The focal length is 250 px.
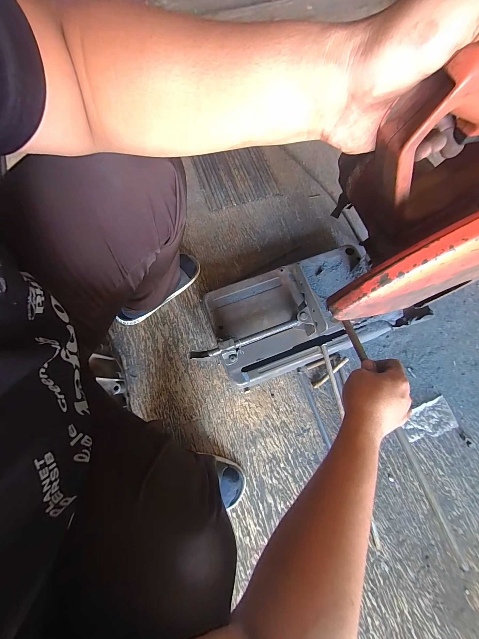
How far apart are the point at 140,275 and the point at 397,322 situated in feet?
1.858

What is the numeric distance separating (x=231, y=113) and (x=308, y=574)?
378mm

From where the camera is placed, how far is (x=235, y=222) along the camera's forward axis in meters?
0.771

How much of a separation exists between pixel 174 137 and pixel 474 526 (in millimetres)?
909

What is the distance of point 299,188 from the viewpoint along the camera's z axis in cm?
80.0

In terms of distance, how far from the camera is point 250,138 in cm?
20.3

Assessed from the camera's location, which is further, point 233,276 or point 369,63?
point 233,276

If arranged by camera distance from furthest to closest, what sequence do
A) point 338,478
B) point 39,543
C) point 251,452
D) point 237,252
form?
point 237,252
point 251,452
point 338,478
point 39,543

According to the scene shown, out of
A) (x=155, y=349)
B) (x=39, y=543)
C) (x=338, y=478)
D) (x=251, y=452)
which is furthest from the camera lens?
(x=155, y=349)

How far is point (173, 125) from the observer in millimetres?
207

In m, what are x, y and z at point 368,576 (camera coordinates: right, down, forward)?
(0.278, 0.554, 0.529)

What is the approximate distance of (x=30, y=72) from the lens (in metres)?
0.163

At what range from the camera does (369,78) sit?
147mm

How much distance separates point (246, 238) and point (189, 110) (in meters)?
0.573

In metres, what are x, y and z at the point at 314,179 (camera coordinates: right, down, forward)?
(0.247, -0.464, 0.809)

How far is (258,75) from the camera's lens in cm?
16.5

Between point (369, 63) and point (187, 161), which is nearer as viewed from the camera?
point (369, 63)

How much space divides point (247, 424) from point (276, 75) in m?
0.621

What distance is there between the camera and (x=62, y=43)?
180 mm

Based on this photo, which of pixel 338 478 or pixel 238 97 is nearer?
pixel 238 97

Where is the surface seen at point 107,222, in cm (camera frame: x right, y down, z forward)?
(-16.0, -11.8, 29.8)

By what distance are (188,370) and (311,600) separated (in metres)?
0.508

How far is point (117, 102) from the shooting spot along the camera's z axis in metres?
0.199
